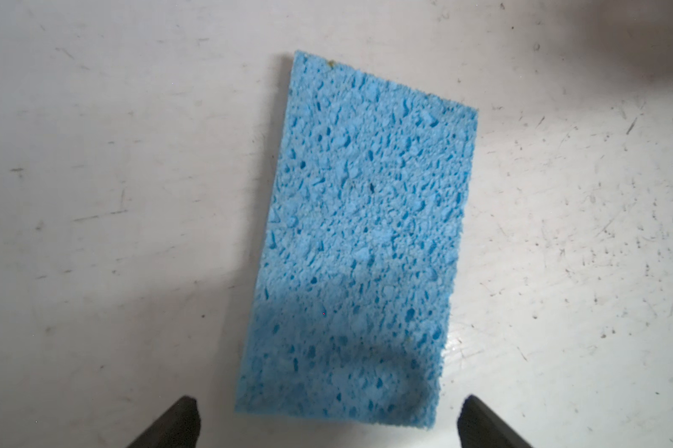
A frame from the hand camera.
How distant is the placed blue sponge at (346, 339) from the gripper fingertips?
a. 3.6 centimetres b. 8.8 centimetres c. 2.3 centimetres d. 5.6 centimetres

c.

